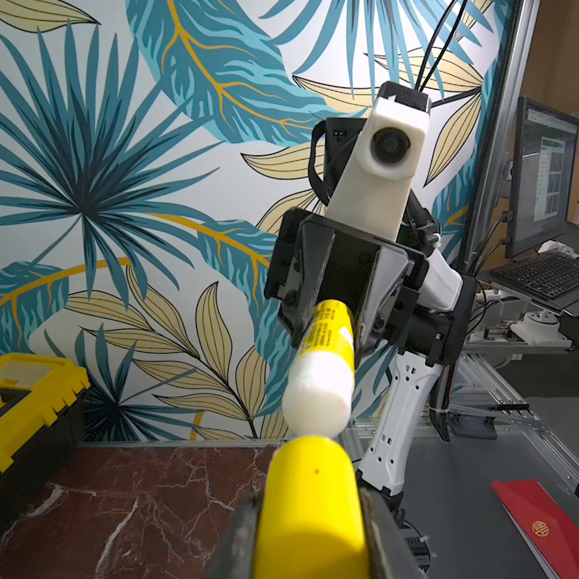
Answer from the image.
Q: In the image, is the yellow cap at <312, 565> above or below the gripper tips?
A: below
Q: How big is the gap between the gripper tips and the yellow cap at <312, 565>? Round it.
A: 2 centimetres
